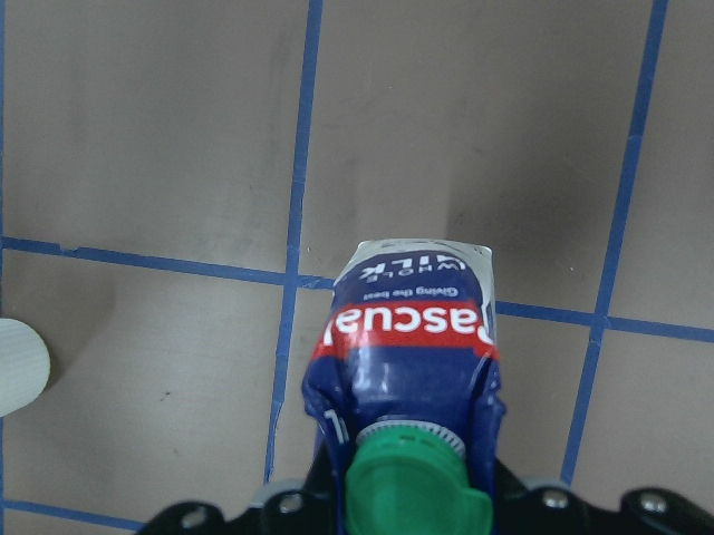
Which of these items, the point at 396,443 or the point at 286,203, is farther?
the point at 286,203

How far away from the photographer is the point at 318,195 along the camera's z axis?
392 mm

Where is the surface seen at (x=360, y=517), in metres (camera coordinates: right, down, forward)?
(-0.001, 0.058, 0.118)

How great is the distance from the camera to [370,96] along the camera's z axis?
0.377m

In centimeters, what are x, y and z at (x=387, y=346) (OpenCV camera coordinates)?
(0.6, 2.1, 13.3)

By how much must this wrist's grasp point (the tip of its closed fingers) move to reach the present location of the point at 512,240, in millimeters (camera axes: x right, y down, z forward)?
(100, -78, 226)

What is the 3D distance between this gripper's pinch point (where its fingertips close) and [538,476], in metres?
0.306

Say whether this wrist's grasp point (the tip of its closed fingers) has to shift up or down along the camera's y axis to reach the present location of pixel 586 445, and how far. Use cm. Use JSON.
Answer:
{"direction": "down", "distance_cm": 8.3}

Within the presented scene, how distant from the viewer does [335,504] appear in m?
0.127

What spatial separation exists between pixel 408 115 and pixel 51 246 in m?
0.303

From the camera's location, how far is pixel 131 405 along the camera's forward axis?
434mm

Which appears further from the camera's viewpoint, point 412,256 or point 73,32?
point 73,32

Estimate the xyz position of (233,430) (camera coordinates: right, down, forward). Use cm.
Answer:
(-10.8, 13.9, 43.0)

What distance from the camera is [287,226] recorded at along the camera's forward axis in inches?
15.65

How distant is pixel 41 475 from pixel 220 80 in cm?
37.6

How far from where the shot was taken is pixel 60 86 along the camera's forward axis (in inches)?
15.50

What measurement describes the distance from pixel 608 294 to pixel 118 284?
383mm

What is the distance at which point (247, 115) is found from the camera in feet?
1.266

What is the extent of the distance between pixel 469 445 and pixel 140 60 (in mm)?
376

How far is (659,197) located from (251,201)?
0.988 feet

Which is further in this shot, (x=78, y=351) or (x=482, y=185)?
(x=78, y=351)

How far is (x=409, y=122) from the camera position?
0.377 metres

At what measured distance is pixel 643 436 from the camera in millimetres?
402

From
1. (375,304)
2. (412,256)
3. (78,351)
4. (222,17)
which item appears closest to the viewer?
(375,304)

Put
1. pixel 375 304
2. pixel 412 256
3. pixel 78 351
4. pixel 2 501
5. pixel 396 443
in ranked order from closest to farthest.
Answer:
pixel 396 443 < pixel 375 304 < pixel 412 256 < pixel 78 351 < pixel 2 501

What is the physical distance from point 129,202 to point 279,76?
15.3 cm

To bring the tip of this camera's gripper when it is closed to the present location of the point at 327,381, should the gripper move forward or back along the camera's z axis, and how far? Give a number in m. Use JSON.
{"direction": "back", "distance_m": 0.030}
